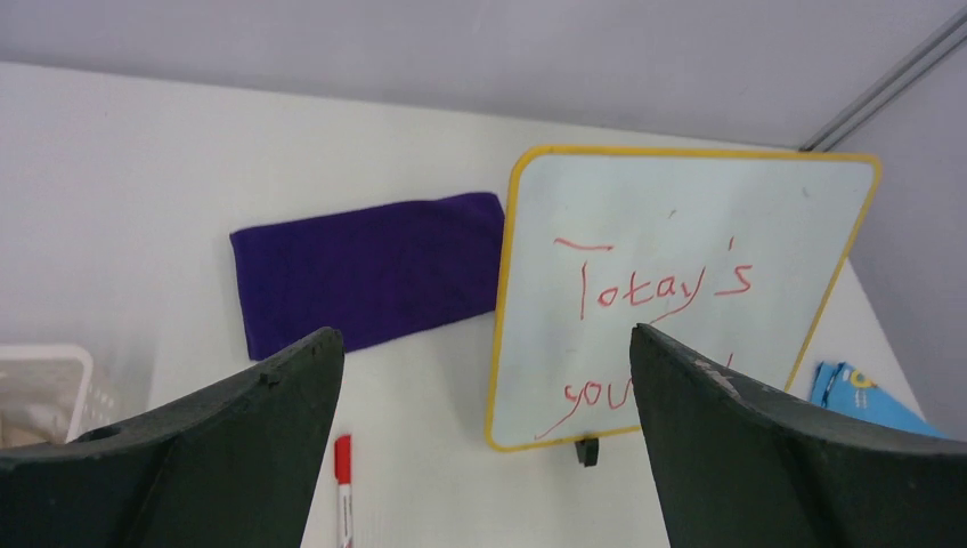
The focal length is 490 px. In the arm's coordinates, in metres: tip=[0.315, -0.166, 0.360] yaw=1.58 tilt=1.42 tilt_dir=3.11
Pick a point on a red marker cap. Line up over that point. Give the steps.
Red marker cap: at (343, 444)
Spot straight below the gripper: (395, 487)
Gap right in the picture ≈ -0.050 m
Gap up in the picture ≈ 0.033 m
Picture right, in the arm's axes = (cos(yaw), sin(yaw)) = (cos(1.58), sin(1.58)) = (-0.009, 1.000)
Picture up, in the arm's axes = (-sin(yaw), cos(yaw)) = (-1.000, -0.009)
Move = gap right · picture right + gap up · picture up = -0.050 · (-0.009, 1.000) + 0.033 · (-1.000, -0.009) = (-0.033, -0.050) m
Goal = tip + move = (0.315, -0.166) + (-0.033, -0.050) = (0.282, -0.216) m
Length of the move = √((-0.033)² + (-0.050)²) = 0.060 m
Already lined up (within 0.02 m)? 0.060 ≥ 0.02, so no
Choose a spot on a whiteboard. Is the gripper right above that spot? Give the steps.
Whiteboard: at (690, 242)
Spot straight below the gripper: (395, 487)
Gap right in the picture ≈ 0.206 m
Gap up in the picture ≈ 0.162 m
Picture right, in the arm's axes = (cos(yaw), sin(yaw)) = (cos(1.58), sin(1.58)) = (-0.009, 1.000)
Picture up, in the arm's axes = (-sin(yaw), cos(yaw)) = (-1.000, -0.009)
Move = gap right · picture right + gap up · picture up = 0.206 · (-0.009, 1.000) + 0.162 · (-1.000, -0.009) = (-0.164, 0.205) m
Goal = tip + move = (0.315, -0.166) + (-0.164, 0.205) = (0.151, 0.039) m
Length of the move = √((-0.164)² + 0.205²) = 0.263 m
Lined up (within 0.02 m)? 0.263 ≥ 0.02, so no
